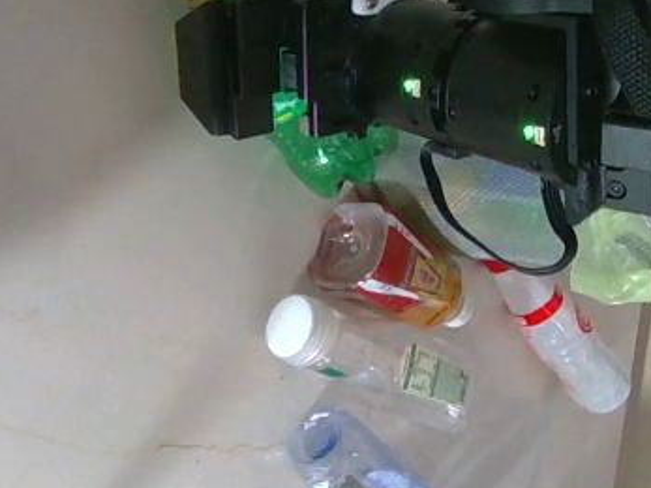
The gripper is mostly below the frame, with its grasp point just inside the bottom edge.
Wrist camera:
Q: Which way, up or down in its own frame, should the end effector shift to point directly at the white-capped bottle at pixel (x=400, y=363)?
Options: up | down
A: down
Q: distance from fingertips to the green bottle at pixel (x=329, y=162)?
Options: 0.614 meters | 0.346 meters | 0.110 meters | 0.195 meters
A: 0.346 meters
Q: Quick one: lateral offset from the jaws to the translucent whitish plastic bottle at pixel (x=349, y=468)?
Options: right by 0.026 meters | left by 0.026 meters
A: right by 0.026 meters
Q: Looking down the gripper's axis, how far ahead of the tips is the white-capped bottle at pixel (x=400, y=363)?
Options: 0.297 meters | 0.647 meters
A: 0.297 meters
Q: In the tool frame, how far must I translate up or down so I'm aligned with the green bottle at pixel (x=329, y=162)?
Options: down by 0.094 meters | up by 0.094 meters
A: down by 0.094 meters
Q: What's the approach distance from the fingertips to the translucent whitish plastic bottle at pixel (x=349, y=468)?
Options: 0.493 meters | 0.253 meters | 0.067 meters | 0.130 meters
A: 0.253 meters
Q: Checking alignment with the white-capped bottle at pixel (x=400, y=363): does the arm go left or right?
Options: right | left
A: right
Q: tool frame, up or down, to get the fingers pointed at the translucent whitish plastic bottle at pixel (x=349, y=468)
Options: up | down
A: down
